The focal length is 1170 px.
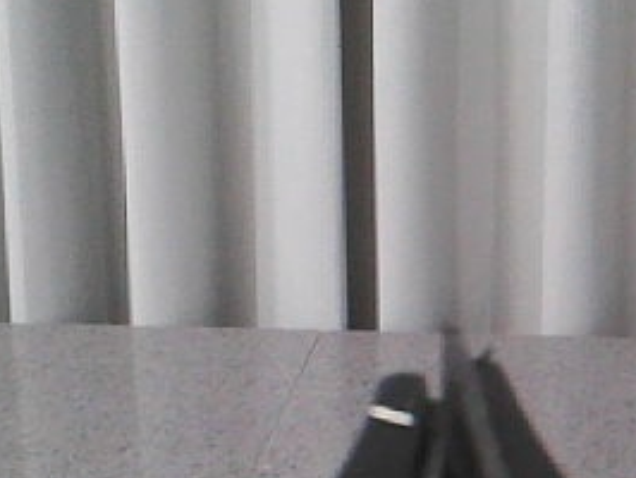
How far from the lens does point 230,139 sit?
83.6cm

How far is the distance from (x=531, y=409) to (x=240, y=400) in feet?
0.567

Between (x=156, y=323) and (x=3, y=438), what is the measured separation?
189 mm

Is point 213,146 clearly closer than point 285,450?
No

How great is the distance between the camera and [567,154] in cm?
76.0

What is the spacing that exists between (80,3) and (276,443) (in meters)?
0.346

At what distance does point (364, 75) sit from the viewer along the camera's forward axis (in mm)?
793

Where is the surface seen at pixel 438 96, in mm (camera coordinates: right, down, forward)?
(80, -94, 776)

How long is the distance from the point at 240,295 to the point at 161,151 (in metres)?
0.123

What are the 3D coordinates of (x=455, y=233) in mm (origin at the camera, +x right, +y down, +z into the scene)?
(95, -4, 810)

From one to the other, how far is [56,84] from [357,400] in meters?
0.310

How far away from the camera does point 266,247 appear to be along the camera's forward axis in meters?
0.846

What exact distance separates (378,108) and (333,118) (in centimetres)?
3.2

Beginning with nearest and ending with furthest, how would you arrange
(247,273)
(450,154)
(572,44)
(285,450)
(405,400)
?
1. (405,400)
2. (285,450)
3. (572,44)
4. (450,154)
5. (247,273)

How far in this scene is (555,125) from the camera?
2.482ft

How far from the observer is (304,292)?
835mm

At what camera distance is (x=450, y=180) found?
79.6cm

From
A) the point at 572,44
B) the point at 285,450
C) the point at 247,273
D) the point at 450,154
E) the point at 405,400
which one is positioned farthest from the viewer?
the point at 247,273

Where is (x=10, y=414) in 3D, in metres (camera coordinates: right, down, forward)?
(-0.177, 0.100, 0.719)

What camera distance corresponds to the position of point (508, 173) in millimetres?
786

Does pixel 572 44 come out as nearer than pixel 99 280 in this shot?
Yes

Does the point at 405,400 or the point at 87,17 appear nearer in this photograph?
the point at 405,400

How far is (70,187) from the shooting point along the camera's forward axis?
0.854 m
